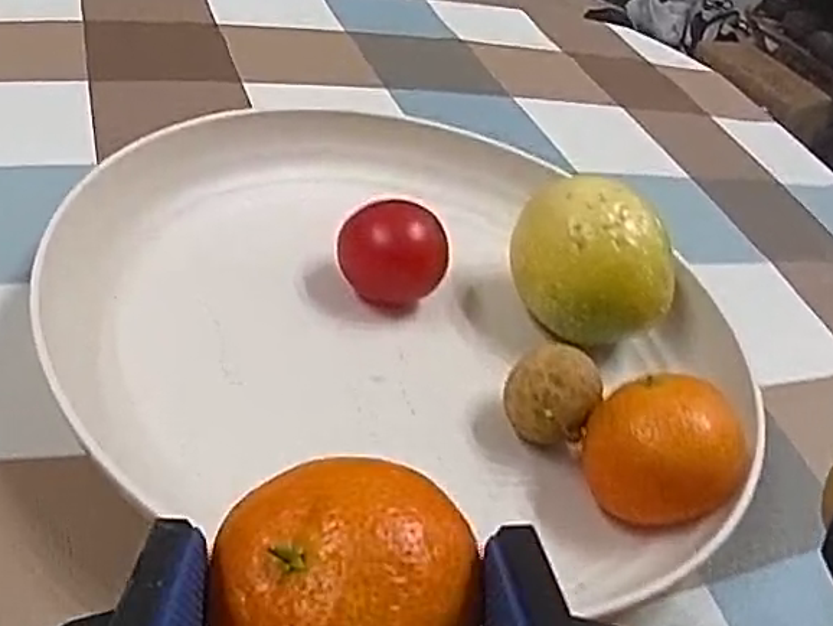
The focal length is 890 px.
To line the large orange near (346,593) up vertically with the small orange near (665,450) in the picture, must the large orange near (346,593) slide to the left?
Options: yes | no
no
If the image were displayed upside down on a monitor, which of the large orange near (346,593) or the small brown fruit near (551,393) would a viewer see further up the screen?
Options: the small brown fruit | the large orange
the large orange
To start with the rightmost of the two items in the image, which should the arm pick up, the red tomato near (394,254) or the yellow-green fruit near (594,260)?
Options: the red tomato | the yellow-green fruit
the yellow-green fruit
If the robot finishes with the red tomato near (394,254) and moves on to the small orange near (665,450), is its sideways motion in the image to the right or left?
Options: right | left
right
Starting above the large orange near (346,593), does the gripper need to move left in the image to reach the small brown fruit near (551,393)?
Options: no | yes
no
